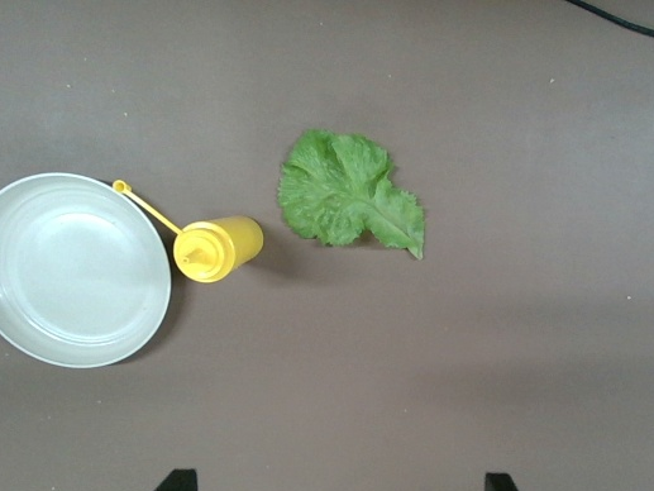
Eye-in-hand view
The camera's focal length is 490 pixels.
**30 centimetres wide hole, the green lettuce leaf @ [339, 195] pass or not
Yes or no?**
Yes

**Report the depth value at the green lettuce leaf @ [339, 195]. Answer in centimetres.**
Looks like 50.1 centimetres.

